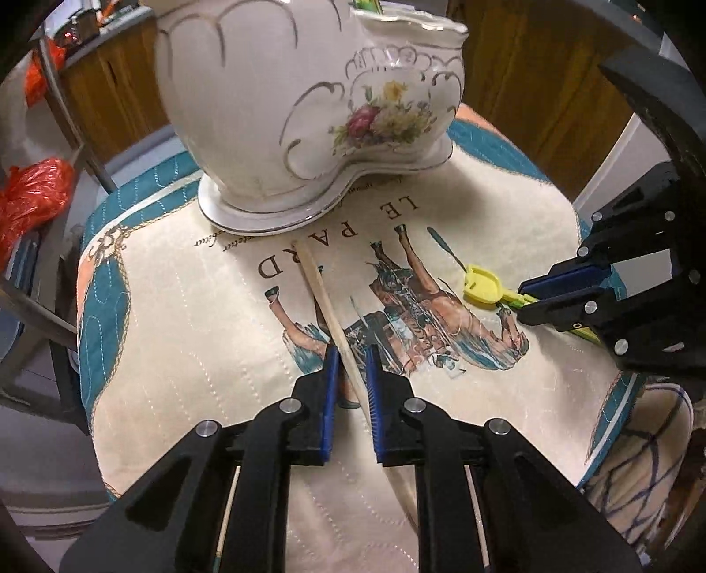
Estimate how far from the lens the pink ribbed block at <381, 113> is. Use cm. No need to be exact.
I can't spot any pink ribbed block.

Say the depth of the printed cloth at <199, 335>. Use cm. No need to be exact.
13 cm

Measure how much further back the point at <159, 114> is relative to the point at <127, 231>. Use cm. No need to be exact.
75 cm

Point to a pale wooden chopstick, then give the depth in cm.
<319, 291>, 14 cm

